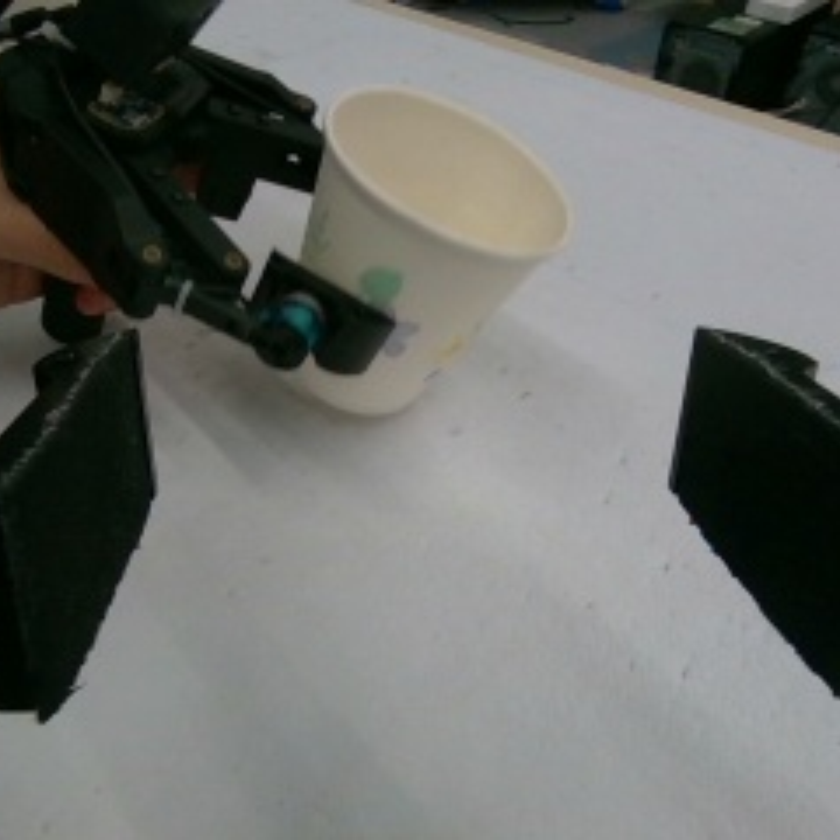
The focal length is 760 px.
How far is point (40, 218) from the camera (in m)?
0.225
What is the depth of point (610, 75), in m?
0.497
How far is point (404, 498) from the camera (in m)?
0.243
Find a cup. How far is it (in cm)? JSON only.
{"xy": [453, 239], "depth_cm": 20.0}
